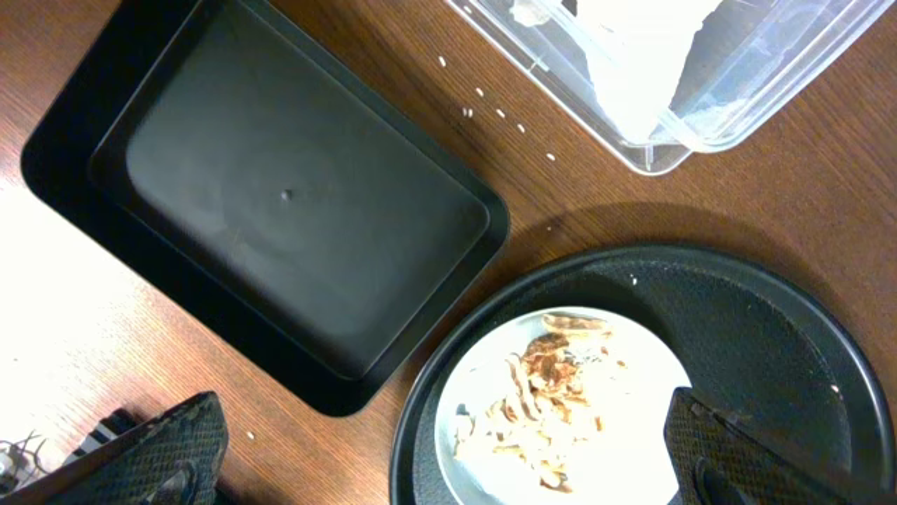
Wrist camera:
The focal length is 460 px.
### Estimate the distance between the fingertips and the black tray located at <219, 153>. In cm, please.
29.8

